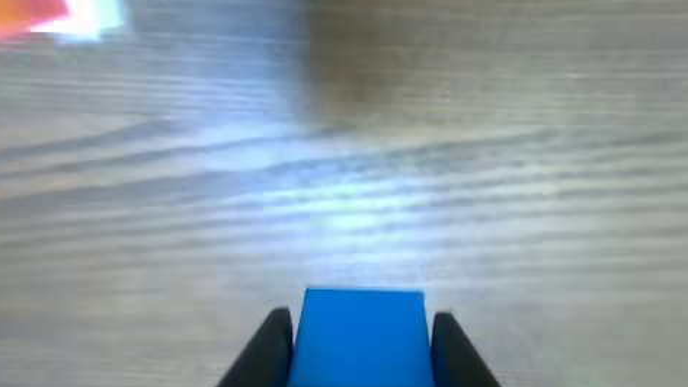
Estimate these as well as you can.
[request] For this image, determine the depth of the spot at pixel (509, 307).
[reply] 0.227 metres
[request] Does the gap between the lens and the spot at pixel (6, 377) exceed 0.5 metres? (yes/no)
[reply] No
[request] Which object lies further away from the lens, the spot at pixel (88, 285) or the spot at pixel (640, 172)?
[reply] The spot at pixel (88, 285)
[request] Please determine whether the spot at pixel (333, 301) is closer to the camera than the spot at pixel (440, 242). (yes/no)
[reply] Yes
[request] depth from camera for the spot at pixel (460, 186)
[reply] 0.203 metres
